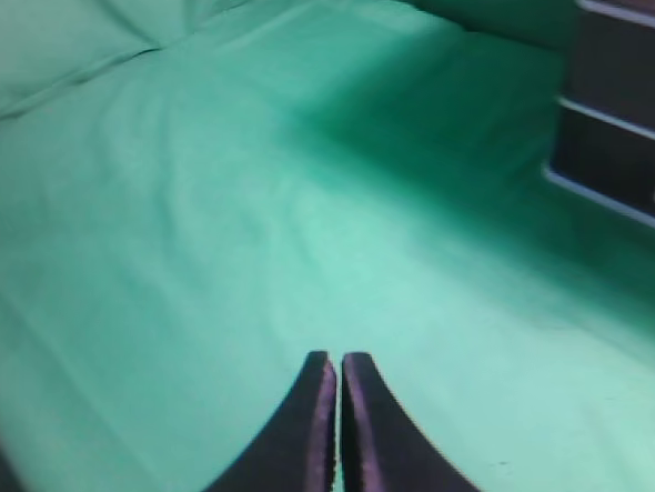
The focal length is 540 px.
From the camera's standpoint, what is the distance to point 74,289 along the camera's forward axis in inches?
21.78

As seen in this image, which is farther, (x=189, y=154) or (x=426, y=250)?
(x=189, y=154)

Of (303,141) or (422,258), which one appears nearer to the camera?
(422,258)

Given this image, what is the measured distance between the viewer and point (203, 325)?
506 millimetres

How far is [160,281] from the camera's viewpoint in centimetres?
54.6

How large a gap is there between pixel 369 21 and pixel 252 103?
0.274m

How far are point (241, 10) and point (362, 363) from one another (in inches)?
36.26

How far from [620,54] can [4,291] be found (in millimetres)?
608

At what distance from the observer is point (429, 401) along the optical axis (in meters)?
0.430

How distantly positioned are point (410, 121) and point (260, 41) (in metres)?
0.320

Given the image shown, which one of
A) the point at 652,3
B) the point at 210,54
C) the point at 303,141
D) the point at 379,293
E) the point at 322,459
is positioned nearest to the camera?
the point at 322,459

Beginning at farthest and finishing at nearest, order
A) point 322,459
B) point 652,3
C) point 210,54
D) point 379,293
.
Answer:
point 210,54, point 379,293, point 652,3, point 322,459

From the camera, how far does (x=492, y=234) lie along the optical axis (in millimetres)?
537

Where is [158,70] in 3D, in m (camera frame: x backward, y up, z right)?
(-0.818, 0.263, -0.253)

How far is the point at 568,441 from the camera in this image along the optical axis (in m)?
0.395

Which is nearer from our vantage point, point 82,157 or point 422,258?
point 422,258

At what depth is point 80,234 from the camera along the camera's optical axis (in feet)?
1.986

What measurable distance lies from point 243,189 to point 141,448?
0.297m

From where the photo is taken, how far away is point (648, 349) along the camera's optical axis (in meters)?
0.433

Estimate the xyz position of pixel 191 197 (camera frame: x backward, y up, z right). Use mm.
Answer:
(-625, 56, -155)

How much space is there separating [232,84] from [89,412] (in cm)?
49.2

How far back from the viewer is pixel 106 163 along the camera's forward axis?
685 mm

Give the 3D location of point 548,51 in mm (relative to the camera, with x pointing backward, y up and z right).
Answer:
(-740, 267, 305)
